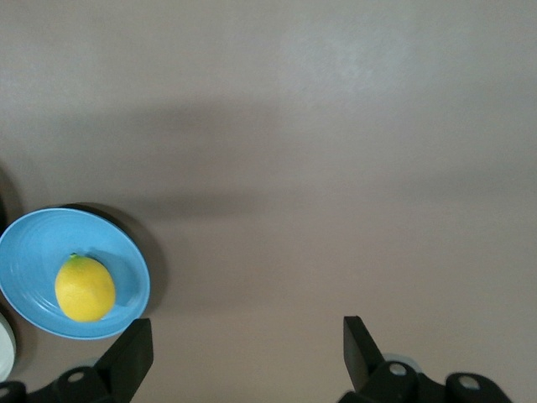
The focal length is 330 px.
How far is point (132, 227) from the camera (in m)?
0.431
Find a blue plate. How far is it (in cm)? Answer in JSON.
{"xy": [39, 241], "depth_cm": 42.3}
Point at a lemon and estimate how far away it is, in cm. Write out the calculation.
Location: (85, 287)
Edge pixels: (60, 269), (108, 310)
Size in the image = √((108 - 60)² + (310 - 269)²) = 63 px
True size ≈ 7.9 cm
Distance = focal length · true size / size in the image = 330 · 7.9 / 63 = 41.4 cm
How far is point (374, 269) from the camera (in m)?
0.457
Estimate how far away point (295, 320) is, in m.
0.484
